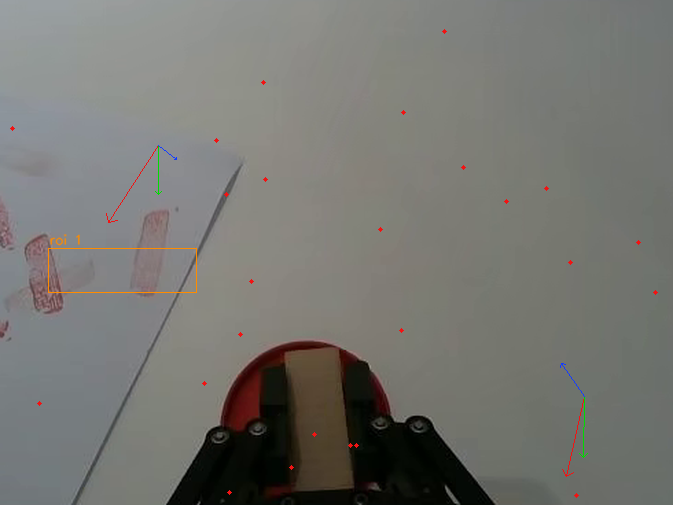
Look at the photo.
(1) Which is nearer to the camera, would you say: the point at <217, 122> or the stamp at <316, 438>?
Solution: Of the stamp at <316, 438> and the point at <217, 122>, the one nearer the lens is the stamp at <316, 438>.
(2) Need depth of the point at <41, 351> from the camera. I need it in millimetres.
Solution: The distance between the lens and the point at <41, 351> is 223 mm.
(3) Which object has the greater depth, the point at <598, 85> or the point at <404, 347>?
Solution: Comparing how far the point at <598, 85> and the point at <404, 347> are from the camera, the farther is the point at <598, 85>.
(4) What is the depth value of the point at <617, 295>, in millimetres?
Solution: The distance between the camera and the point at <617, 295> comes out to 238 mm.
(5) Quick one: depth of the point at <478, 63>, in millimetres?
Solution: From where the picture was taken, the point at <478, 63> is about 293 mm away.
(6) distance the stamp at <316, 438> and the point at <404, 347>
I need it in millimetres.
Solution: Between the stamp at <316, 438> and the point at <404, 347>, the distance is 78 mm.
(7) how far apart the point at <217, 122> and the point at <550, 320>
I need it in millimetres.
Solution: Measured in 3D, the distance from the point at <217, 122> to the point at <550, 320> is 185 mm.
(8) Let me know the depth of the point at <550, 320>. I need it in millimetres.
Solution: The point at <550, 320> lies at roughly 233 mm from the camera.
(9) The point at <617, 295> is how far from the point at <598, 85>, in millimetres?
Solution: In the real scene, the point at <598, 85> and the point at <617, 295> are separated by 117 mm, point to point.
